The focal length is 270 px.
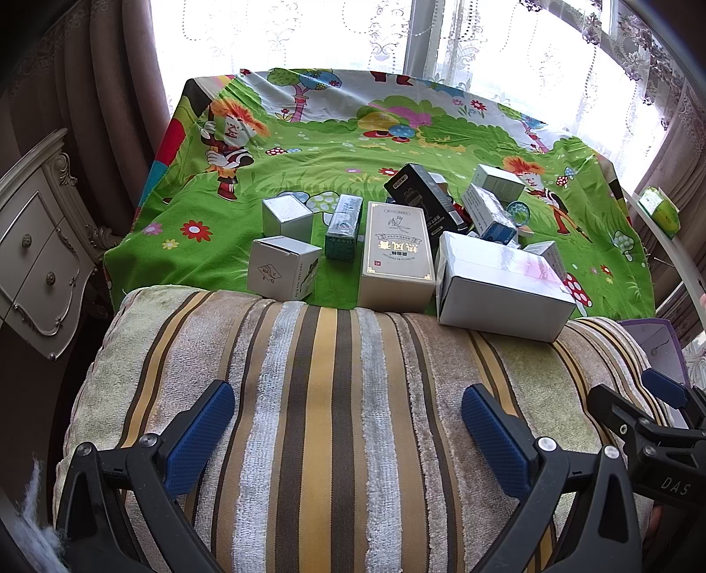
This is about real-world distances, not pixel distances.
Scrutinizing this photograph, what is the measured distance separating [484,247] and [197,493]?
0.679 ft

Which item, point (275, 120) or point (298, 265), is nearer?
point (298, 265)

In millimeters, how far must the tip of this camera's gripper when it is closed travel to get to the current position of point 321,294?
111

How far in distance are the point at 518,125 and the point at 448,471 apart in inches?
31.66

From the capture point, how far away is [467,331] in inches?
5.89

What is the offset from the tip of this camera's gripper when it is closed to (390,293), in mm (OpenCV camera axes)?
(29, -43, 56)

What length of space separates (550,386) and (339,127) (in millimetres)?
555

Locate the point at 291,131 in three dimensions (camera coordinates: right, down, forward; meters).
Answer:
(-0.109, -0.334, 0.438)

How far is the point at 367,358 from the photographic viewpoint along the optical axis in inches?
4.77

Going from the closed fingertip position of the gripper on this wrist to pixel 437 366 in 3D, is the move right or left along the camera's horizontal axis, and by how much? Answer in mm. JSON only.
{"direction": "right", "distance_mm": 42}

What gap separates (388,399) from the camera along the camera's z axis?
0.344ft

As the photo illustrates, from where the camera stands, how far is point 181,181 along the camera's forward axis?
298 millimetres

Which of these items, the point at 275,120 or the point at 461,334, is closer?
the point at 461,334

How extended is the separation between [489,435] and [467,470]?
0.055 feet

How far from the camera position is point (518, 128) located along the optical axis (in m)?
0.500

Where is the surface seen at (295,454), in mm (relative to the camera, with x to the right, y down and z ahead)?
(-19, 53, 85)

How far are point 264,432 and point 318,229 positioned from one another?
22.7cm

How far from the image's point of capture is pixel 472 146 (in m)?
0.480

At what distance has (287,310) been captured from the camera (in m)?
0.151

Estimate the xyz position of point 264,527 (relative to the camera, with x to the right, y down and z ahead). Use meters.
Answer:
(-0.027, 0.072, 0.062)

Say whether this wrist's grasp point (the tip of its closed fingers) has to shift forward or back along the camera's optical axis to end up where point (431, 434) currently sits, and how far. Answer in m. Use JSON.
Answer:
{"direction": "back", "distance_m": 0.037}

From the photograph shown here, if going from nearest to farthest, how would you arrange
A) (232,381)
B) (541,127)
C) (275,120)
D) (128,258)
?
(232,381) < (128,258) < (275,120) < (541,127)

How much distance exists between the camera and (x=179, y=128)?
0.262 meters

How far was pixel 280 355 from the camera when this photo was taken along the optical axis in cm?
12.0

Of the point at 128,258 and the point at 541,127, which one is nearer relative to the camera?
the point at 128,258

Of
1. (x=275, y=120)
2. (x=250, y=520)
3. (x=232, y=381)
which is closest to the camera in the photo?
(x=250, y=520)

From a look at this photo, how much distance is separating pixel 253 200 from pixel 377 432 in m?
0.295
